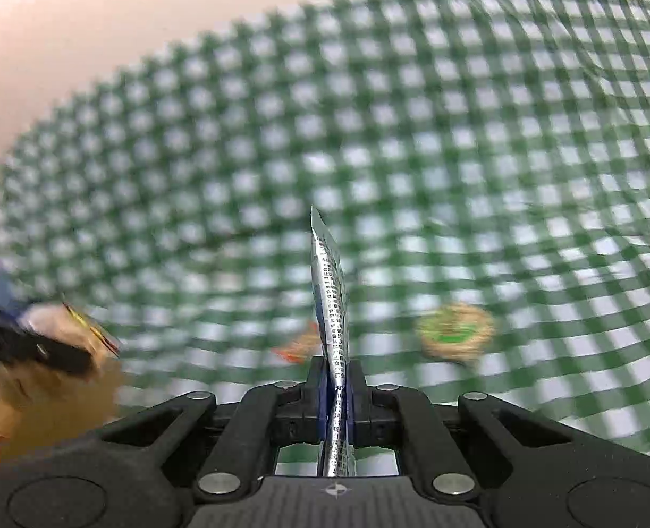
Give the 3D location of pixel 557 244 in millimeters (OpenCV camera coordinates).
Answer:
(313, -29, 470)

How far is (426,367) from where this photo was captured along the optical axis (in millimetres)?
358

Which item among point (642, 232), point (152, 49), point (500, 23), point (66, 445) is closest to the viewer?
point (66, 445)

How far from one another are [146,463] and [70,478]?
15 mm

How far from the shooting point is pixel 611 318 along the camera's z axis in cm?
33.4

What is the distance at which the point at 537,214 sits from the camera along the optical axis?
0.533 meters

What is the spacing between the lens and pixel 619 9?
49.3 centimetres

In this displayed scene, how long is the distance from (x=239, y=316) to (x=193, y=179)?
0.275 m

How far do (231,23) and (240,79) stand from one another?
11.3cm

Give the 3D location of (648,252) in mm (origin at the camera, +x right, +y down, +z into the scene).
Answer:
(422, -19, 392)

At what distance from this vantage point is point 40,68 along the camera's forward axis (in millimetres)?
722

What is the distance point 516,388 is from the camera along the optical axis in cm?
30.4

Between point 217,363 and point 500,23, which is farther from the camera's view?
point 500,23

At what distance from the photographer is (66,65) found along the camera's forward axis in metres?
0.721

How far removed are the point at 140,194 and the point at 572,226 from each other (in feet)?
2.351

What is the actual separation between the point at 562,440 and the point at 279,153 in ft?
1.967

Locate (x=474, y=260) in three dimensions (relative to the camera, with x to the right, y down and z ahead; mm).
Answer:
(195, -5, 495)

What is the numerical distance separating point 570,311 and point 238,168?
20.69 inches

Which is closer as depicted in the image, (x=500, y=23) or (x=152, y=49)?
(x=500, y=23)

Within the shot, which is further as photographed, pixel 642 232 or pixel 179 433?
pixel 642 232

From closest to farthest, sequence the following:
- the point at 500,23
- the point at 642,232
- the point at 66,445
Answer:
the point at 66,445
the point at 642,232
the point at 500,23

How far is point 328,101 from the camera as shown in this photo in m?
0.592

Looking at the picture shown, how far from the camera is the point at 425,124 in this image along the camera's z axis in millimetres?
589
